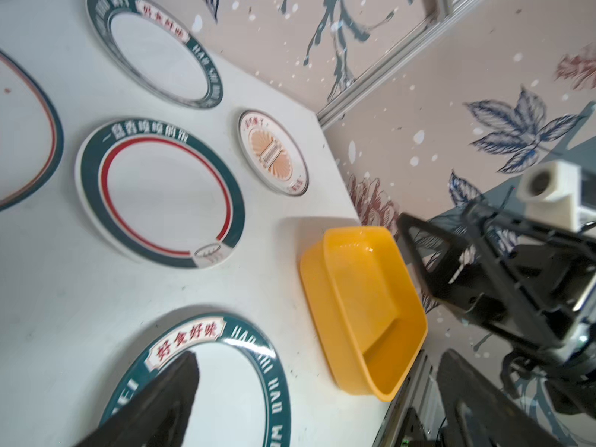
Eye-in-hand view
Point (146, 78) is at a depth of 34.9 cm.
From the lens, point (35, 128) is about 23.9 cm away.
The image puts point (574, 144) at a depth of 47.0 cm.
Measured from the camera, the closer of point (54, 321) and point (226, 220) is point (54, 321).
